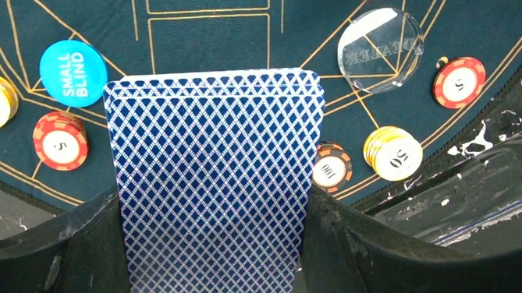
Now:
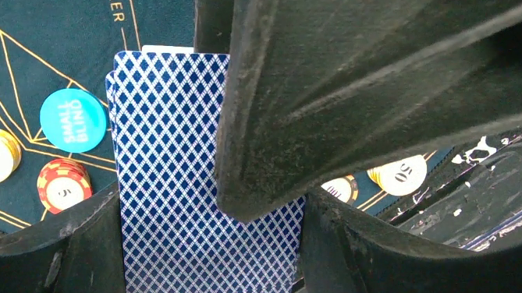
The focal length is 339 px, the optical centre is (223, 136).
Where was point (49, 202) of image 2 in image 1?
[44, 153]
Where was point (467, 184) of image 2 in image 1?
[459, 176]
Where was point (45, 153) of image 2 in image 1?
[43, 105]
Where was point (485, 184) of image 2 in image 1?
[476, 177]
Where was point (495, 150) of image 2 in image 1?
[492, 145]
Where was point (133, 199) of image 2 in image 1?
moved
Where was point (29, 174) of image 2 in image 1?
[25, 125]
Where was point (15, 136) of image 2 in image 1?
[13, 84]
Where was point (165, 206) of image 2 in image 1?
moved
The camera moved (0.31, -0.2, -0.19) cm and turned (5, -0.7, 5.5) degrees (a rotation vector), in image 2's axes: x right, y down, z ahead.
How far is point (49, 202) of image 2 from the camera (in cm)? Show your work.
Same point in image 1: (44, 153)
Lens distortion: small
Without the rotation = (44, 153) rotated by (-5, 0.7, -5.5) degrees = (51, 200)
Shift in x = 51 - 49 = 2 px, too small to triangulate
Estimated depth ≈ 26.1 cm
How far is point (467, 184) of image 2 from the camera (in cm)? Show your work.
Same point in image 1: (459, 176)
Lens distortion: small
Without the rotation = (459, 176) rotated by (-5, 0.7, -5.5) degrees = (472, 183)
Shift in x = 472 - 467 = 5 px, too small to triangulate
Estimated depth ≈ 30.9 cm
